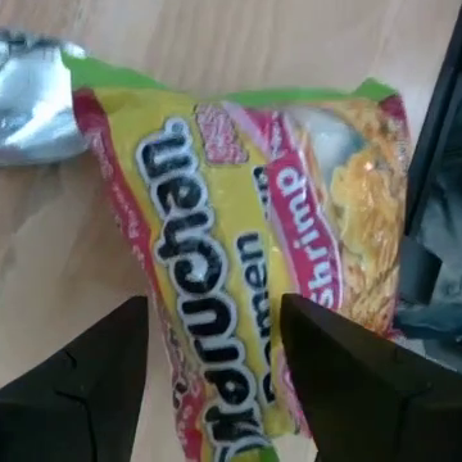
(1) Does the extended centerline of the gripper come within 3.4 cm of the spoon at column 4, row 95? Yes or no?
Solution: No.
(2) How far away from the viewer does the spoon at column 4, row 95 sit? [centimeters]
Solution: The distance between the camera and the spoon at column 4, row 95 comes out to 11.5 cm.
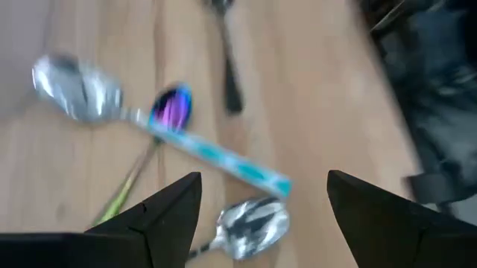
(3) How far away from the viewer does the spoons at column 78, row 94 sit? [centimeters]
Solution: The distance between the camera and the spoons at column 78, row 94 comes out to 19.2 cm.
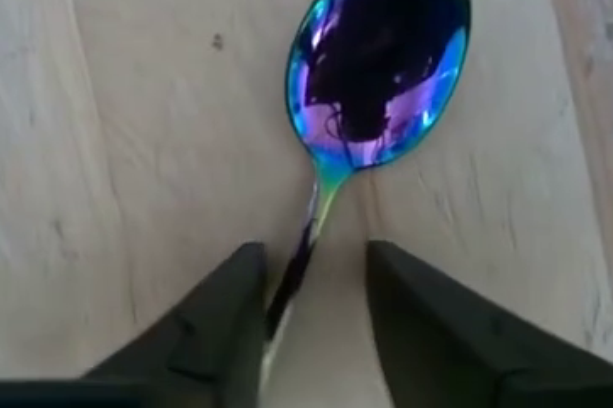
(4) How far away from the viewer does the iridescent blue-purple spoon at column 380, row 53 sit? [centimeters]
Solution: The distance between the camera and the iridescent blue-purple spoon at column 380, row 53 comes out to 9.7 cm.
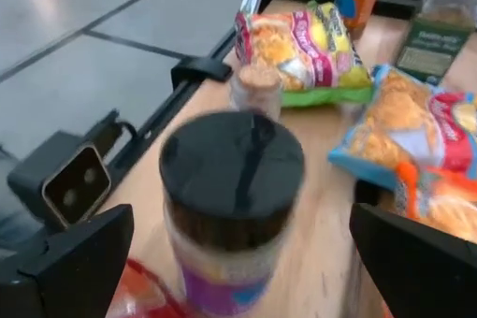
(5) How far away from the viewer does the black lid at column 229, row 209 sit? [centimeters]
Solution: The distance between the camera and the black lid at column 229, row 209 comes out to 7.9 cm.
